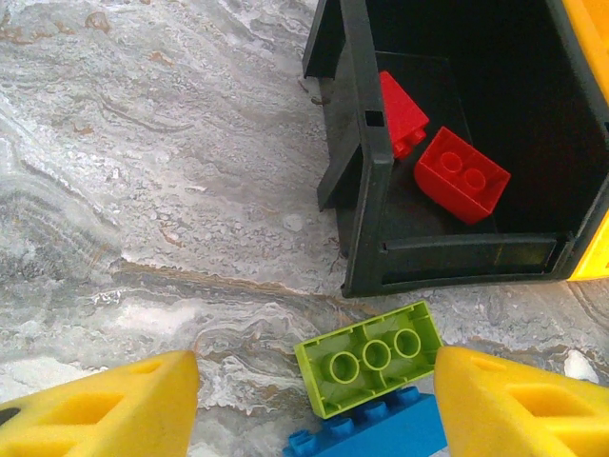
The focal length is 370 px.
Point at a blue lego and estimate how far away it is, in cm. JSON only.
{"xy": [398, 424], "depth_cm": 14.8}
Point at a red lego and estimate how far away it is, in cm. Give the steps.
Pixel: (461, 180)
Endpoints: (423, 152), (495, 204)
Size in pixels = √((495 − 423)² + (204 − 152)²) = 89 px
Physical size ≈ 4.8 cm
Depth = focal length × physical size / size in pixels = 370 × 4.8 / 89 = 20.0 cm
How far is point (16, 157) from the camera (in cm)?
18.3
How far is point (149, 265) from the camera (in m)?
0.179
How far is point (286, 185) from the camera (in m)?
0.209
